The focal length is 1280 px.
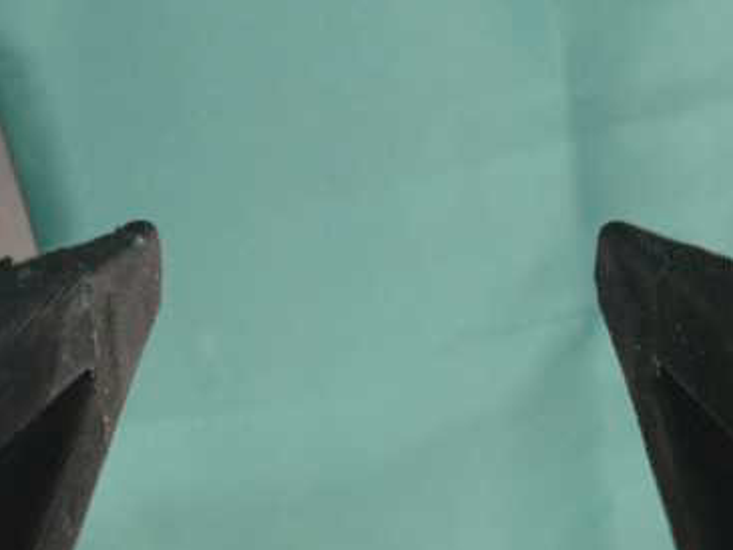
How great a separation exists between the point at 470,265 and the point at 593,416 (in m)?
0.084

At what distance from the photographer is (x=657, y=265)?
139mm

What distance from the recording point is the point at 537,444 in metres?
0.485

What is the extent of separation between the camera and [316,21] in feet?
1.300

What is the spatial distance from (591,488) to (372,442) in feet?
0.302

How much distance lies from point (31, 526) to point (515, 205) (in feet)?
1.052

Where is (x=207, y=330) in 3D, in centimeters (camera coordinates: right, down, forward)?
(-5.4, 1.9, 43.7)

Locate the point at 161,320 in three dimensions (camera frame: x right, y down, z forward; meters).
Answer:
(-0.069, 0.015, 0.432)

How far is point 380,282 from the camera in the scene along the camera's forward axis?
441 millimetres

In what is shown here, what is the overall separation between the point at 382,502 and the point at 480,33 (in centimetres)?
18.2

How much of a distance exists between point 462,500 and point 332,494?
0.167 feet

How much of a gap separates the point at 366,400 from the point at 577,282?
0.086m

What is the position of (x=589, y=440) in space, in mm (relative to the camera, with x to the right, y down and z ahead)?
(84, 63, 489)

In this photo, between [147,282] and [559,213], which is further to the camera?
[559,213]

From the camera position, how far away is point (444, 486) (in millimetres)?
485

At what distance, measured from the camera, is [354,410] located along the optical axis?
46.3 cm

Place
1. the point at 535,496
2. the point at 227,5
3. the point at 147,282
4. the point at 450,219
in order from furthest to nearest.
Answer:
1. the point at 535,496
2. the point at 450,219
3. the point at 227,5
4. the point at 147,282

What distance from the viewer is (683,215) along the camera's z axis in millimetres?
453

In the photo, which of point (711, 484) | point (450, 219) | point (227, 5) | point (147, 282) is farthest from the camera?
point (450, 219)

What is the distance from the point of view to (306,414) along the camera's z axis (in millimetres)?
460

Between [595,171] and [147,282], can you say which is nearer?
[147,282]

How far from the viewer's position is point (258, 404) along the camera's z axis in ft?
1.490

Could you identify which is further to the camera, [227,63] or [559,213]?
[559,213]
